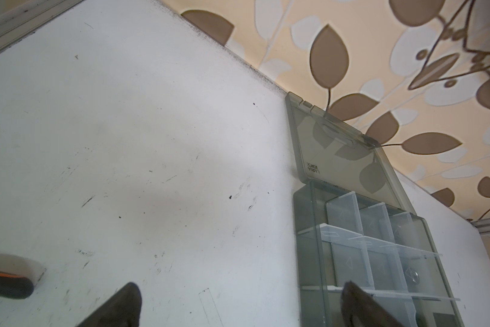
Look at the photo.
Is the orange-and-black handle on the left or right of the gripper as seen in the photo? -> left
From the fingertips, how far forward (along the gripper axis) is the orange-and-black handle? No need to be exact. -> 3 cm
